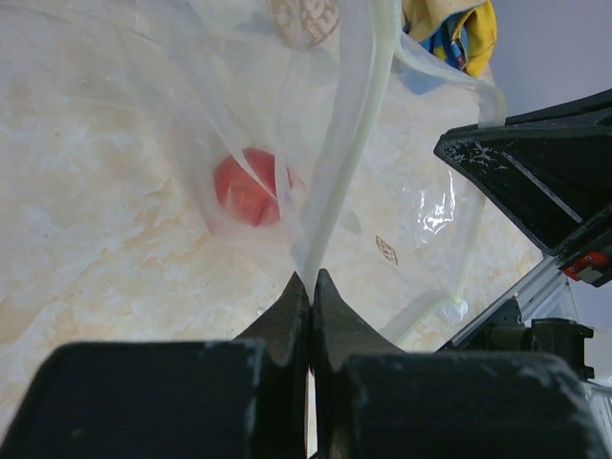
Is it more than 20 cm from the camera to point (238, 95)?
Yep.
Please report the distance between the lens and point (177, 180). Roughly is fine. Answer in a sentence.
Measured from the camera, point (177, 180) is 34 cm away.
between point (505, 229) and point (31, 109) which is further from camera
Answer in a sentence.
Ranking point (505, 229) and point (31, 109) by depth, the farther comes out as point (505, 229).
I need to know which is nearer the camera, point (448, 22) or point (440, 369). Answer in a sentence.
Between point (448, 22) and point (440, 369), the one closer to the camera is point (440, 369).
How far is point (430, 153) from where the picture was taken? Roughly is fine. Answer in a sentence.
Measured from the camera, point (430, 153) is 56 cm away.
